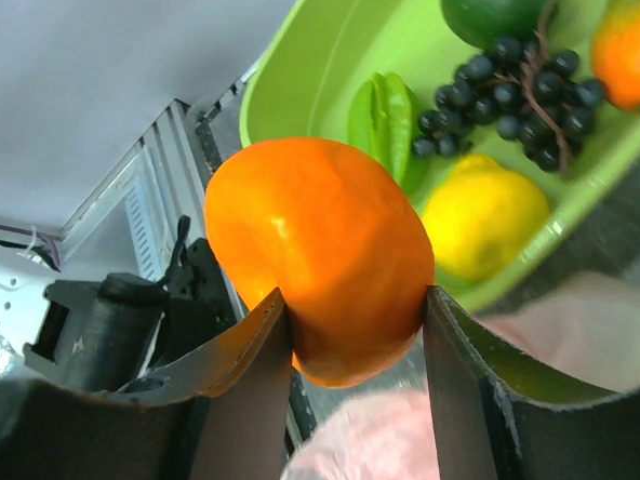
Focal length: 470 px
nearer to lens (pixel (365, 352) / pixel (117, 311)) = Pixel (365, 352).
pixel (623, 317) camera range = 19.1 centimetres.
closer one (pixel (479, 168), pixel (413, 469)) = Pixel (413, 469).
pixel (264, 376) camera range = 8.9 centimetres.
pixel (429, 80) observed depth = 36.7 centimetres.
